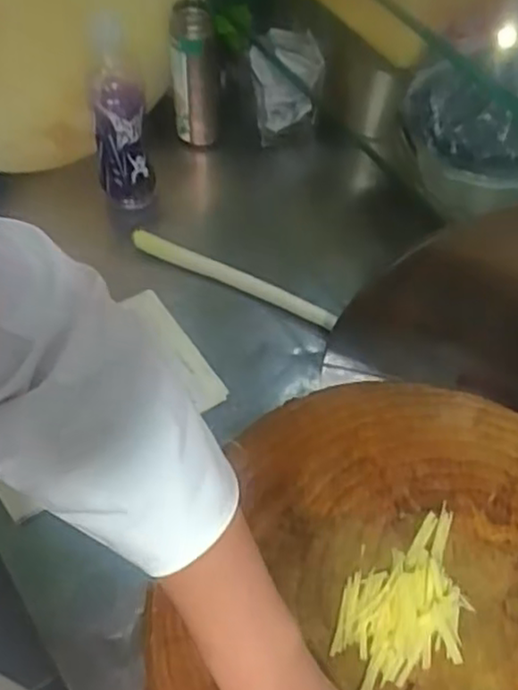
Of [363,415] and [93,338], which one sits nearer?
[93,338]

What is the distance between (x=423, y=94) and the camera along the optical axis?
2.522 ft

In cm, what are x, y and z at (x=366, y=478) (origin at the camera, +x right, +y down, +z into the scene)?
(9.1, 11.3, 57.8)

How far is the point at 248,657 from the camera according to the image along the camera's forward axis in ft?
1.248

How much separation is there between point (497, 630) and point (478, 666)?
35 millimetres

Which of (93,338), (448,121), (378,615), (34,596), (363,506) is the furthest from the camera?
(448,121)

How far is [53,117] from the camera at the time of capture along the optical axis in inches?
33.43

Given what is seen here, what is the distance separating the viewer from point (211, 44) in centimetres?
85.1

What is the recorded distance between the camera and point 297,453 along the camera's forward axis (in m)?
0.583

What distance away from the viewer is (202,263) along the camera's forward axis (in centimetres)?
82.9

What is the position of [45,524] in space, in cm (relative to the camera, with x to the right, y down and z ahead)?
(-20.6, 17.3, 65.7)

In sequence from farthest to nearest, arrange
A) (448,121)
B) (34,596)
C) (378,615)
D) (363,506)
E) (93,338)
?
(448,121), (34,596), (363,506), (378,615), (93,338)

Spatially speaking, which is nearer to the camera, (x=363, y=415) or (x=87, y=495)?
(x=87, y=495)

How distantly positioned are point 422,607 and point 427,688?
0.189 feet

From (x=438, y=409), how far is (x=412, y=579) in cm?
16.2

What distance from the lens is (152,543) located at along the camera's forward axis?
373mm

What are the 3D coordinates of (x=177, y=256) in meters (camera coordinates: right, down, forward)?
(-0.096, -0.102, 0.836)

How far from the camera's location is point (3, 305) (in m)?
0.315

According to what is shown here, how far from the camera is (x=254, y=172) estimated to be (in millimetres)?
984

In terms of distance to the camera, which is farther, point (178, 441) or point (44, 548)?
point (44, 548)

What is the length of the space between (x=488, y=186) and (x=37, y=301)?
0.628 meters

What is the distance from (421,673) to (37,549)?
369 millimetres

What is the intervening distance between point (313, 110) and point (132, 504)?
2.327 feet
